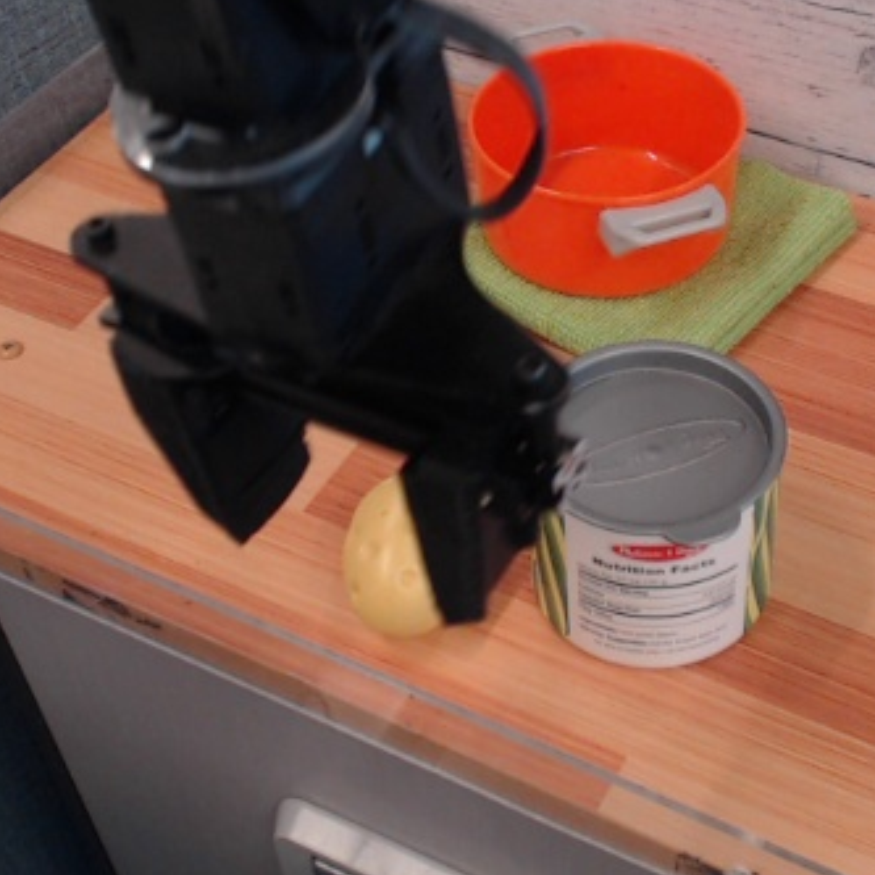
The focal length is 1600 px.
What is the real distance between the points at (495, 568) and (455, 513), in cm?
1.8
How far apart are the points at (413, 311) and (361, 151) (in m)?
0.031
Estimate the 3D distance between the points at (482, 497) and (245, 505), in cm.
7.5
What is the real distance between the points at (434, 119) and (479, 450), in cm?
5.6
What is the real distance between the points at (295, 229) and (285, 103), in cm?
2.1
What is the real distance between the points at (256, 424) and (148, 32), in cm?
10.8
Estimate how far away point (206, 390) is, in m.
0.300
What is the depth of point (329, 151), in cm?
23.5
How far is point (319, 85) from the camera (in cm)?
23.7
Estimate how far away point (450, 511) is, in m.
0.271
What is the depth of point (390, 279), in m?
0.270
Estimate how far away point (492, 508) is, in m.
0.272
